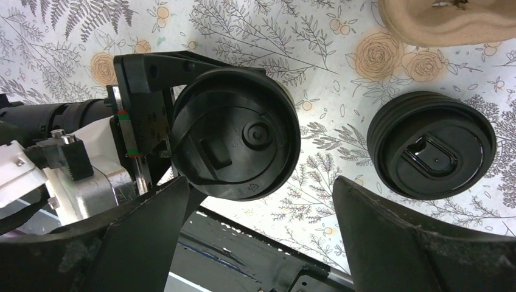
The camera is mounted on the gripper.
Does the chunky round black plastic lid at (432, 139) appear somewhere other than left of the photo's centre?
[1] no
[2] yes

[2] yes

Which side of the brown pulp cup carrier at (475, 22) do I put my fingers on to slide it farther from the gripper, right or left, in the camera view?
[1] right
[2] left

[2] left

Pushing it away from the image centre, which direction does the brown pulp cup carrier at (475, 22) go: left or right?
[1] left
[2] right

[2] right

